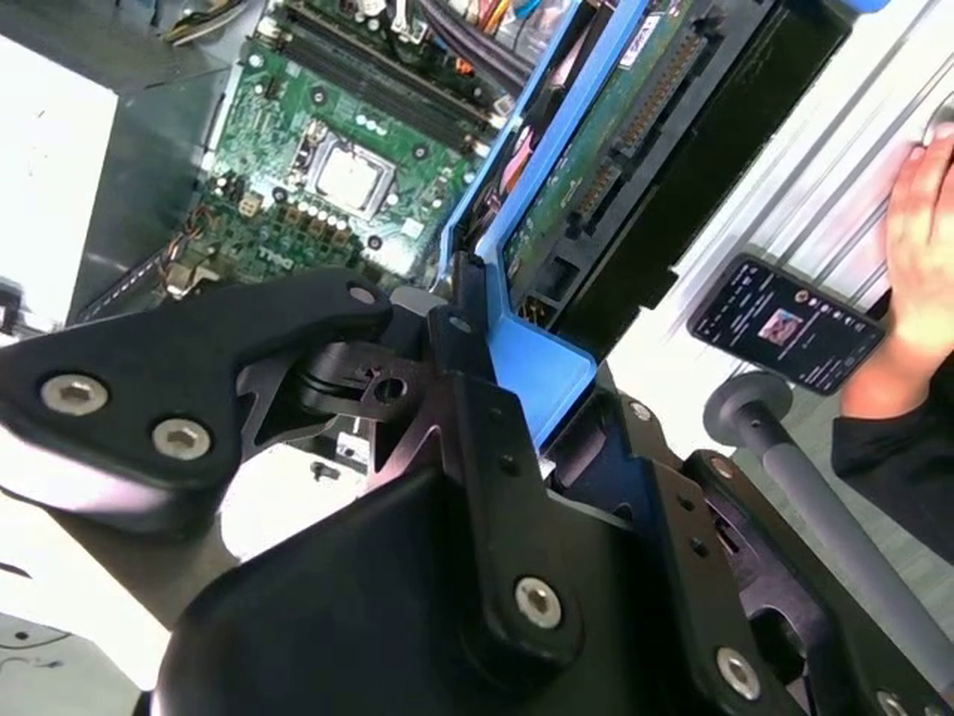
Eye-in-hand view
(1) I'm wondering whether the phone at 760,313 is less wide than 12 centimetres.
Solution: yes
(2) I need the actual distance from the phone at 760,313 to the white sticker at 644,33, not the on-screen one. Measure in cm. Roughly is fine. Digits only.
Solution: 41
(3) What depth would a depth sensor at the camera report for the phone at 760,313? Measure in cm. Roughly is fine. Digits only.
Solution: 48
